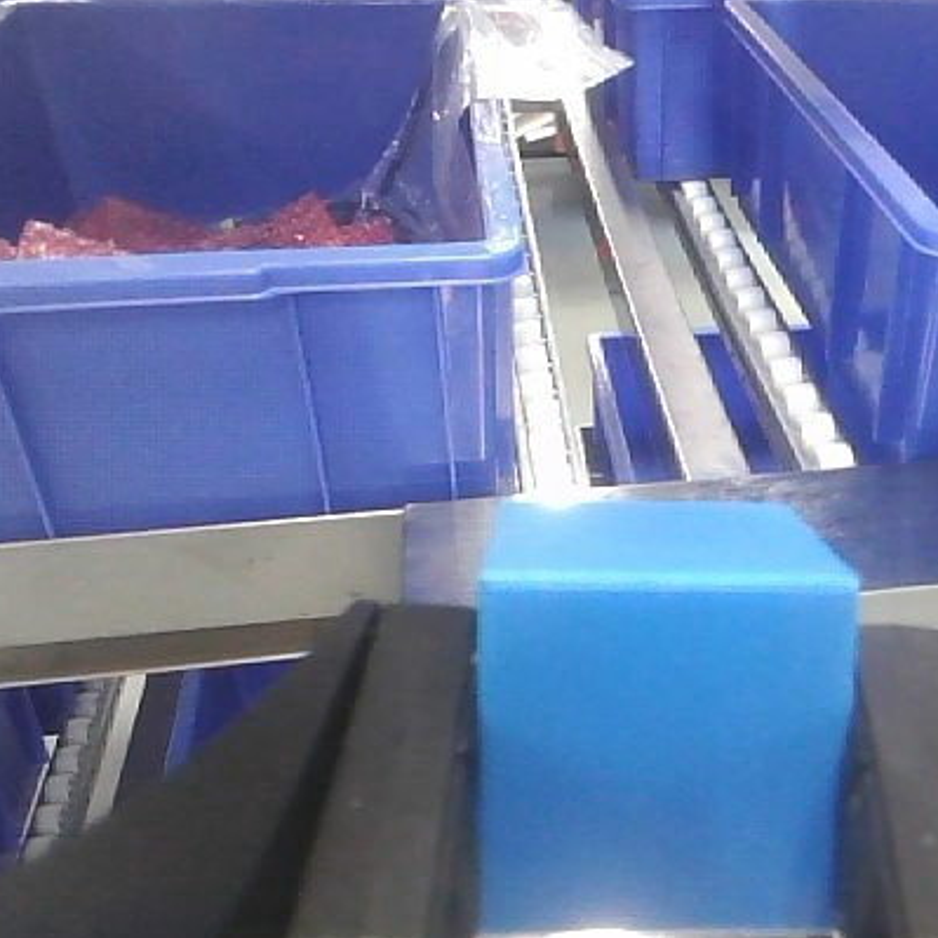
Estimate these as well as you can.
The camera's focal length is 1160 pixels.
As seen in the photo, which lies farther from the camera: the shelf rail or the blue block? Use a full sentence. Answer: Of the shelf rail and the blue block, the one sitting further away is the shelf rail.
